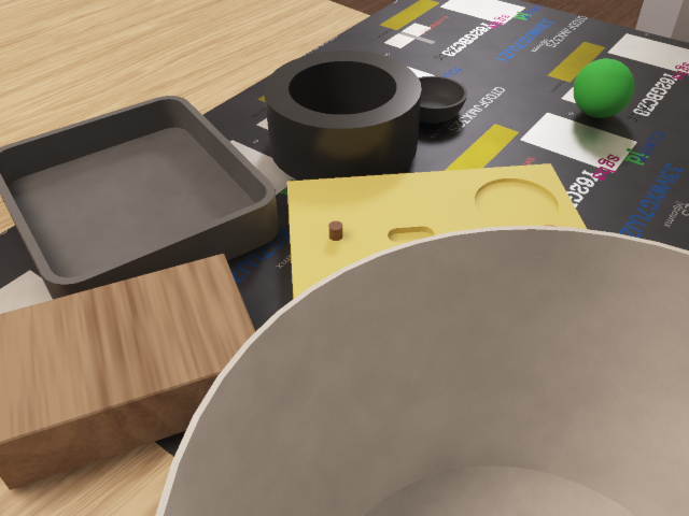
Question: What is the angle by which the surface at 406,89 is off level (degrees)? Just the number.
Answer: 0

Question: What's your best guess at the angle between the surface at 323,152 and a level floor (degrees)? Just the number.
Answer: 90

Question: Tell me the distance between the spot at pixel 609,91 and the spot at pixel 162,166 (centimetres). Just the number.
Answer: 33

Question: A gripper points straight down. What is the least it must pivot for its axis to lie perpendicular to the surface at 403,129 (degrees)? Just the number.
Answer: 90

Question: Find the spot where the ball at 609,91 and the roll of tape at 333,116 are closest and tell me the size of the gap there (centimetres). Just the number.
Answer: 13

